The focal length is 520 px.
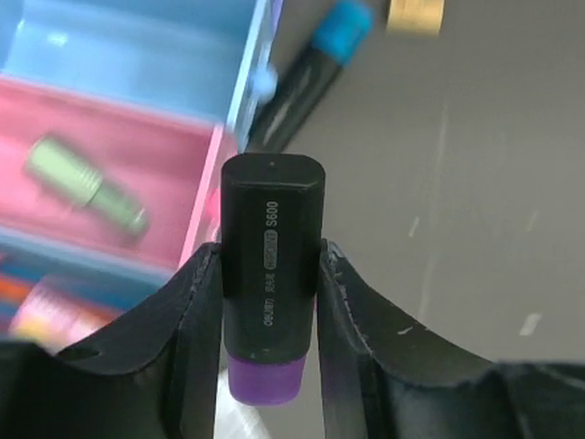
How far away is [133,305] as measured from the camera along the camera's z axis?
11.26 inches

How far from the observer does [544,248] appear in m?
0.325

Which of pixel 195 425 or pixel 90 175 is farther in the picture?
pixel 90 175

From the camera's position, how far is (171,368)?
0.073 meters

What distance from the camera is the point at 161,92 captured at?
320mm

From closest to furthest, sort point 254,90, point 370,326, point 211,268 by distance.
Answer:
point 370,326 → point 211,268 → point 254,90

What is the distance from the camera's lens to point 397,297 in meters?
0.322

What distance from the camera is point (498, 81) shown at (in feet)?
1.076

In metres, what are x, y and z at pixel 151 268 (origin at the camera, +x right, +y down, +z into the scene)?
(-0.071, 0.025, 0.261)

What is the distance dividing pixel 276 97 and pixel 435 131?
0.102 m

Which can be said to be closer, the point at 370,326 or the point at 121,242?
the point at 370,326

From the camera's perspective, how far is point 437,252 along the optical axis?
323mm

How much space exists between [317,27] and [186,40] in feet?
0.277

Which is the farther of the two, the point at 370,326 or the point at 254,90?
the point at 254,90

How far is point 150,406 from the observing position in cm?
6.0

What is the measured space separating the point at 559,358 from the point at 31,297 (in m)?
0.290

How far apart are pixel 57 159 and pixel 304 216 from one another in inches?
9.22

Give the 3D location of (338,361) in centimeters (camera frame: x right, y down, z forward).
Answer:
(0.8, 2.4, 8.8)

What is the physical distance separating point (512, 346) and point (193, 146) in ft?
0.749

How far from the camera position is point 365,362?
0.070 m

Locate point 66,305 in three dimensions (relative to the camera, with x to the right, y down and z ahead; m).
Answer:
(-0.121, 0.046, 0.273)

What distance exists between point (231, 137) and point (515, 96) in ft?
0.615

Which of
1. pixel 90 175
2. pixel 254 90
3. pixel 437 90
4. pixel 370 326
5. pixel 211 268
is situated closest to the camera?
pixel 370 326
